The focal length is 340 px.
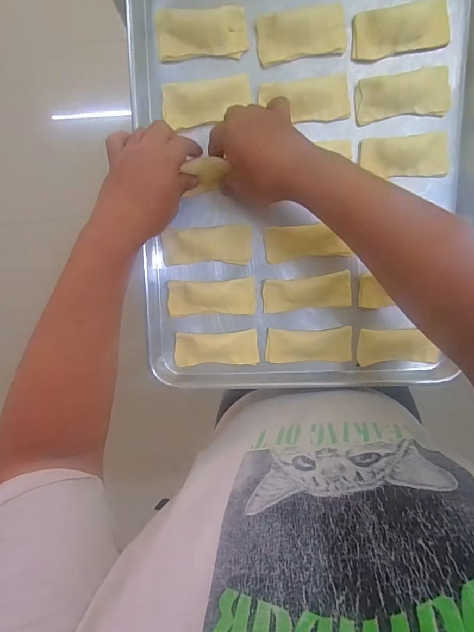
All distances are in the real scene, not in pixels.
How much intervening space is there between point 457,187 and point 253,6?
32.5 centimetres

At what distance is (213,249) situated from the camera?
42.6 centimetres

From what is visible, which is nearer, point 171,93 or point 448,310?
point 448,310

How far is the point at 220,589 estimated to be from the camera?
0.688 feet

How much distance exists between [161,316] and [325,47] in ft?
1.246

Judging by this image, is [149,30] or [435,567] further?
[149,30]

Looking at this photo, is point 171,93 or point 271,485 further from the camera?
point 171,93

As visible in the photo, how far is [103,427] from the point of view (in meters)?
0.367

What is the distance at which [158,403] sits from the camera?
0.709 metres

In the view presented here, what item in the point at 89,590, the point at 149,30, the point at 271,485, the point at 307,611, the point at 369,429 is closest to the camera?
the point at 307,611

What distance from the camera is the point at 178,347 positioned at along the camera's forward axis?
1.455 feet

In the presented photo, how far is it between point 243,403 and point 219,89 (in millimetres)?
413

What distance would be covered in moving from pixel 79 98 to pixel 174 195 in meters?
2.237

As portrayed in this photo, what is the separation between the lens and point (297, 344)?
1.459 feet

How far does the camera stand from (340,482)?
0.282 meters

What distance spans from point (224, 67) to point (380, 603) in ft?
1.683

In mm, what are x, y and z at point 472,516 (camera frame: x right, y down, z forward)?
(143, 122, 207)

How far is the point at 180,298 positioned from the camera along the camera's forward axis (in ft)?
1.427

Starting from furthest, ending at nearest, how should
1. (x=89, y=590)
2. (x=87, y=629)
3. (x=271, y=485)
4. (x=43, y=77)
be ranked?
(x=43, y=77)
(x=271, y=485)
(x=89, y=590)
(x=87, y=629)

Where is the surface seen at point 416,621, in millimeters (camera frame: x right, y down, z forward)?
(91, 155, 172)

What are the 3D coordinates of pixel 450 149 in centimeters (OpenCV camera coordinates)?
(26.3, -20.4, 41.8)

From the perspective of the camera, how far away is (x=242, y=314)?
445mm

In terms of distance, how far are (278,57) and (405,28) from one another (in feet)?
0.485
